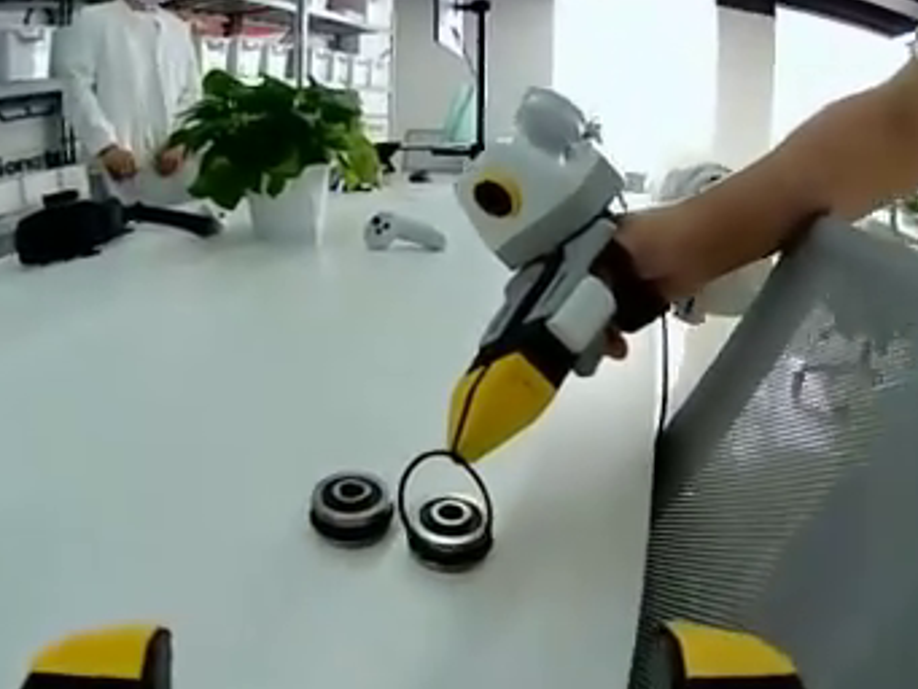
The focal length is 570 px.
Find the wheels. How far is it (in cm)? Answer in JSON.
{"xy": [351, 507], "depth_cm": 27.9}
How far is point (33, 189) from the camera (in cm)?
203.7
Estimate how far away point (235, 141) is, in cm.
81.6
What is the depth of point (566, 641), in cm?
22.5
